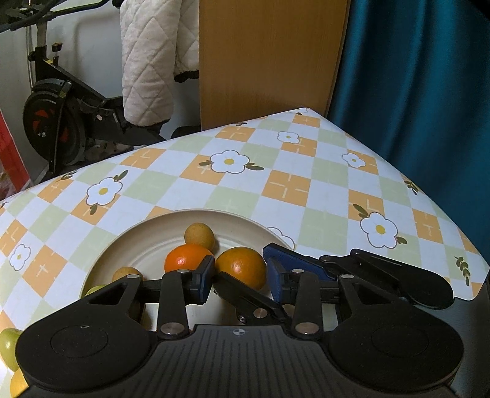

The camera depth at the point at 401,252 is 9 inches.
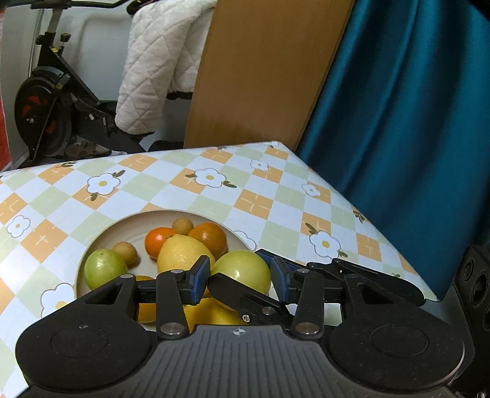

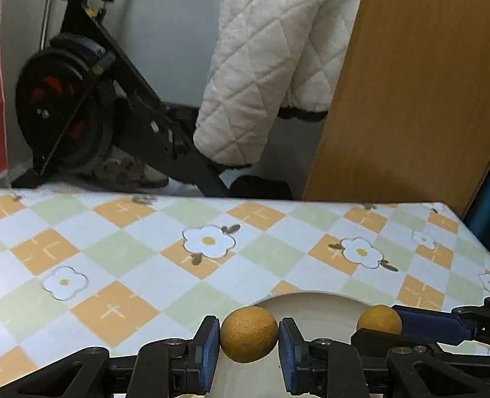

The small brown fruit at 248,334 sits 6 inches from the camera.
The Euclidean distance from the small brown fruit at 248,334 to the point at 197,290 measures 7 inches.
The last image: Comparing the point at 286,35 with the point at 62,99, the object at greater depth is the point at 62,99.
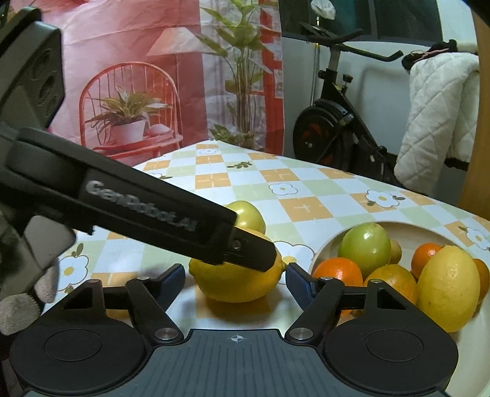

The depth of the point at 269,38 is 31 inches.
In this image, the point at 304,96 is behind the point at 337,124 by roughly 15 inches.
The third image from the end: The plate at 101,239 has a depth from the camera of 8 inches.
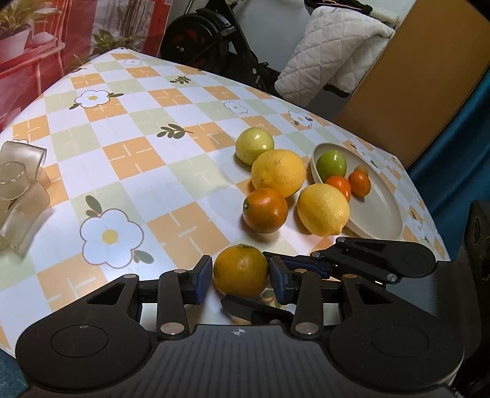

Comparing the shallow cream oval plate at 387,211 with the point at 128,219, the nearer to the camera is the point at 128,219.
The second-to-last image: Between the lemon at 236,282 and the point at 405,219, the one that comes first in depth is the lemon at 236,282.
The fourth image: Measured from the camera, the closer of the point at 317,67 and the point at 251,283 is the point at 251,283.
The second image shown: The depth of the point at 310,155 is 24 inches.
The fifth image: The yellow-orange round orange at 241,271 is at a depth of 6 inches.
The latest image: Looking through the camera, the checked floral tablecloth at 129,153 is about 9 inches away.
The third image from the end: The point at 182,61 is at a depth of 48 inches.
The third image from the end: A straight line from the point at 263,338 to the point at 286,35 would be 25 inches long.
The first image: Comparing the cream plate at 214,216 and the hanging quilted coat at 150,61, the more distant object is the hanging quilted coat.
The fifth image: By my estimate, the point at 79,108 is 9 inches from the camera.
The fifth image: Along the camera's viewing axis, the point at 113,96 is 11 inches out.
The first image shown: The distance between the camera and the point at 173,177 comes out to 11 inches.
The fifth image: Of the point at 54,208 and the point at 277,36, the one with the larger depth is the point at 277,36.
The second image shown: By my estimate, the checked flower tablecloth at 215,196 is 14 inches from the camera.
